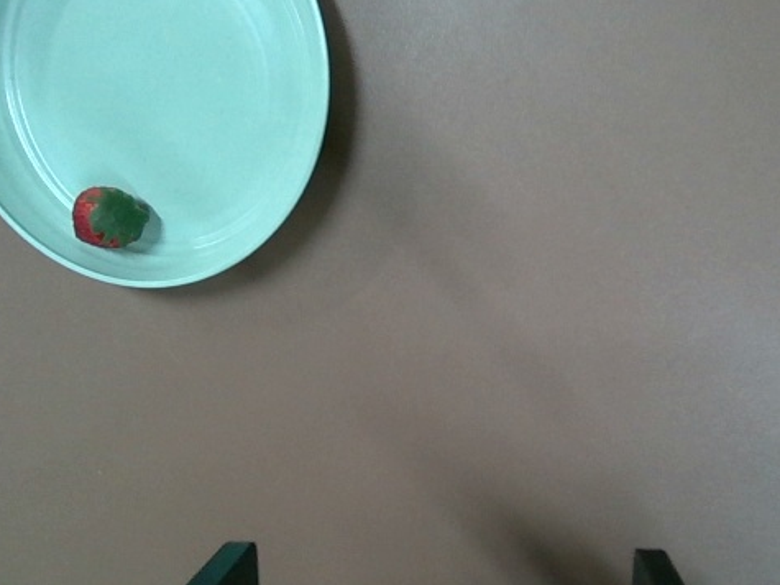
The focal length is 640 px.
To move the red strawberry at (110, 219) away from the middle of the image, do I slide it right or left?
left
Which image direction, right or left, takes a centred tool away from the mint-green plate at (155, 71)?
right
Viewing the camera frame through a mirror by mistake, on which side of the gripper would the red strawberry at (110, 219) seem to be, left or right?
right
